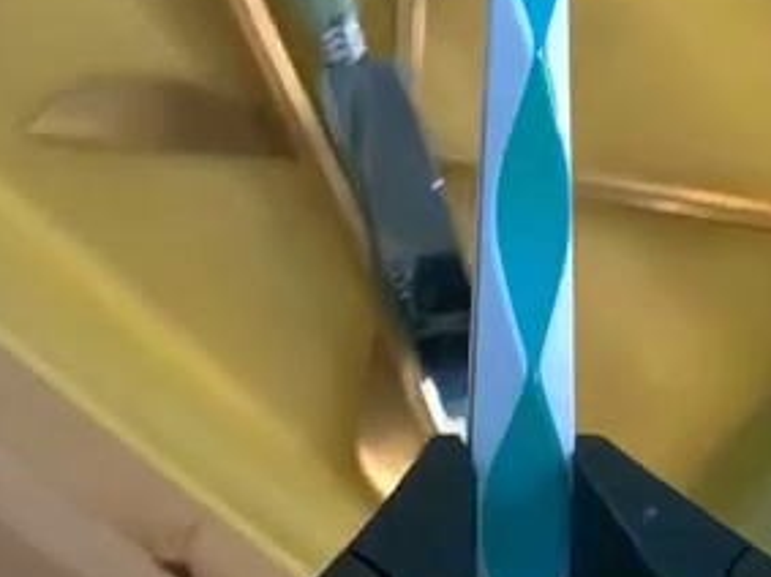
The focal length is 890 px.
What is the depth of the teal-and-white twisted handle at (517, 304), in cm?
10.0
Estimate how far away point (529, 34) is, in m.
0.106
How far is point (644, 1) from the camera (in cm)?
21.0
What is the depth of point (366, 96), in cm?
18.8
